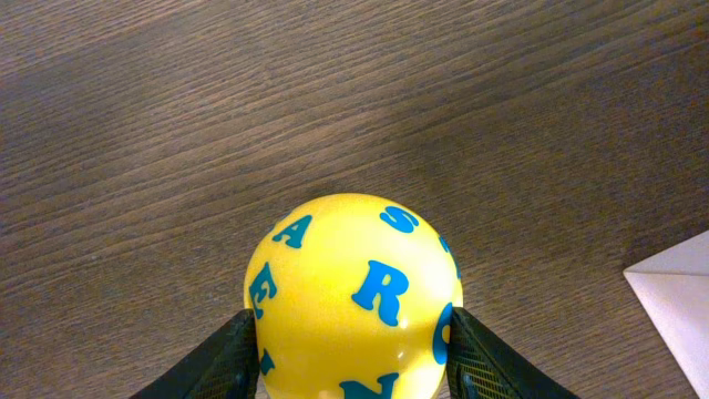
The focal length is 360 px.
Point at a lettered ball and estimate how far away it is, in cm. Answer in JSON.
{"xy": [352, 289], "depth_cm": 8.4}
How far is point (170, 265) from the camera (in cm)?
15.3
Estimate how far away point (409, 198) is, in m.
0.15
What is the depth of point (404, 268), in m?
0.09
